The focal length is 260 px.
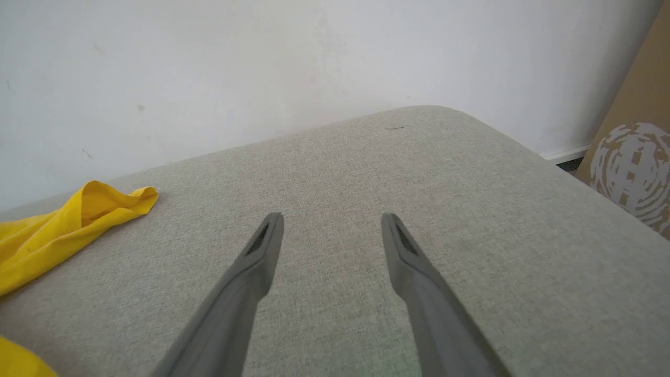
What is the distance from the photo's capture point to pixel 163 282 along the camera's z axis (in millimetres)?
159

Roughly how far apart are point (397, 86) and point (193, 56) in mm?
322

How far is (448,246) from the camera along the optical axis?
0.158 meters

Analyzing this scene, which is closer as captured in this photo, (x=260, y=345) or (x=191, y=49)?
(x=260, y=345)

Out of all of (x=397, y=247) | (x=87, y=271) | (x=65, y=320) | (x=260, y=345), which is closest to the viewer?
(x=397, y=247)

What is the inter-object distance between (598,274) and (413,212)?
106mm

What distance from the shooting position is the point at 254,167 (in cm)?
26.4

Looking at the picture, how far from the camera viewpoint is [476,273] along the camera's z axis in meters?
0.142

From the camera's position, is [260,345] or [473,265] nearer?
[260,345]

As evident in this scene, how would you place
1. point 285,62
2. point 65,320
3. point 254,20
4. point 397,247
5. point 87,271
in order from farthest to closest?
point 285,62, point 254,20, point 87,271, point 65,320, point 397,247

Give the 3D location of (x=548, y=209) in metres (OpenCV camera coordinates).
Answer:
(0.152, 0.016, 0.177)

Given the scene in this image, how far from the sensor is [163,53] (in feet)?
1.153

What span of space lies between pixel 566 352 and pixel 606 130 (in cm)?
65.7

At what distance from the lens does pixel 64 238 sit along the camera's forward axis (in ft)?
0.591

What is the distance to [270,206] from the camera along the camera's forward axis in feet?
0.676

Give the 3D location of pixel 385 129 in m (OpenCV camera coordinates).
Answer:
(0.061, -0.067, 0.301)

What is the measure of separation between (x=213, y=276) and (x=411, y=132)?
0.770 feet

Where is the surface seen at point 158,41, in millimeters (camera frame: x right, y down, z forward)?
(-236, -197, 341)

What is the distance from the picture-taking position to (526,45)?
0.443m

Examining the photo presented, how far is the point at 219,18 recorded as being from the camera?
13.37 inches

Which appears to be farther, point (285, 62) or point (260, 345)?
point (285, 62)

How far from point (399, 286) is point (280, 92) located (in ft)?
1.297

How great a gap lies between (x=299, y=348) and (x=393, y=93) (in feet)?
1.412
